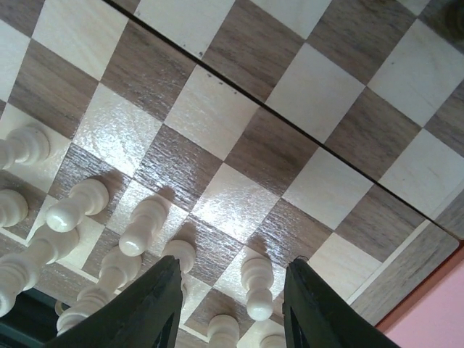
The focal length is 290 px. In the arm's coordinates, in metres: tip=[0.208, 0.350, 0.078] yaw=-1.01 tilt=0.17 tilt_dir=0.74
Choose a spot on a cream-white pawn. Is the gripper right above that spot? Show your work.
Cream-white pawn: at (88, 199)
Spot straight below the gripper: (238, 222)
Error right in the picture ≈ -0.064 m
Error up in the picture ≈ 0.015 m
Picture right, in the arm's axes = (cos(yaw), sin(yaw)) = (cos(-1.01), sin(-1.01)) = (0.532, -0.847)
Picture up, in the arm's axes = (-sin(yaw), cos(yaw)) = (0.847, 0.532)
Move = error right * picture right + error up * picture up = -0.064 * (0.532, -0.847) + 0.015 * (0.847, 0.532) = (-0.021, 0.062) m
New position = tip + move = (0.208, 0.350) + (-0.021, 0.062) = (0.187, 0.412) m
Length of the move = sqrt((-0.021)^2 + 0.062^2) = 0.065 m
Lined up (within 0.02 m)? 0.065 >= 0.02, so no
